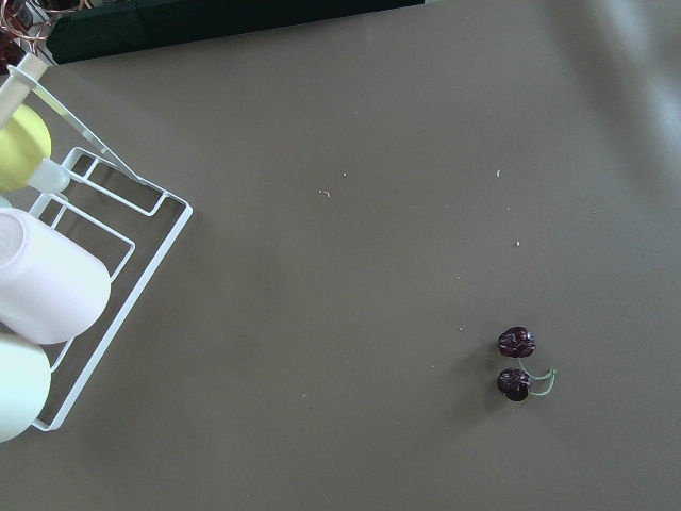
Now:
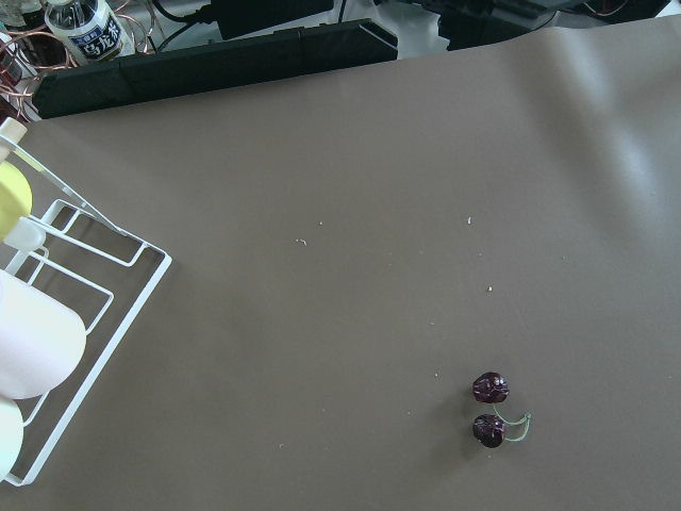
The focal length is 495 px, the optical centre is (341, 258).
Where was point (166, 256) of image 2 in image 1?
[187, 206]
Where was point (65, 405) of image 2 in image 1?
[90, 352]
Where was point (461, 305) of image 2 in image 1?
[487, 259]
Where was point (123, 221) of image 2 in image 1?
[143, 170]
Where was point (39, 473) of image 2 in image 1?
[65, 419]
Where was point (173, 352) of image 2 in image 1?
[196, 303]
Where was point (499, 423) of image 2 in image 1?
[525, 377]
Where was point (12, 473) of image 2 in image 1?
[39, 418]
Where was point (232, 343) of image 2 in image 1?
[255, 294]
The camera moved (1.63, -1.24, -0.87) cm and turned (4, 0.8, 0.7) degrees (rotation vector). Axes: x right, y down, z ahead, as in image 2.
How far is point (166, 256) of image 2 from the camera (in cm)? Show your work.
Same point in image 1: (187, 206)
Lens distortion: small
Corrected for the turn = (187, 206) rotated by (-4, -0.8, -0.7) degrees = (180, 243)
Disparity in x = 180 - 166 = 14 px
Pixels from centre = 180 - 341 = -161 px
Depth = (focal length * move right - pixels from centre * move ahead) / disparity = (495 * 1.63 - (-161) * (-0.87)) / 14 = (806.85 - 140.07) / 14 = 666.78 / 14 = 47.6 cm
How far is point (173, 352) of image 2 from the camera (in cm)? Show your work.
Same point in image 1: (196, 303)
Lens distortion: small
Corrected for the turn = (196, 303) rotated by (-4, -0.8, -0.7) degrees = (188, 340)
Disparity in x = 188 - 173 = 15 px
Pixels from centre = 188 - 341 = -153 px
Depth = (focal length * move right - pixels from centre * move ahead) / disparity = (495 * 1.63 - (-153) * (-0.87)) / 15 = (806.85 - 133.11) / 15 = 673.74 / 15 = 44.9 cm
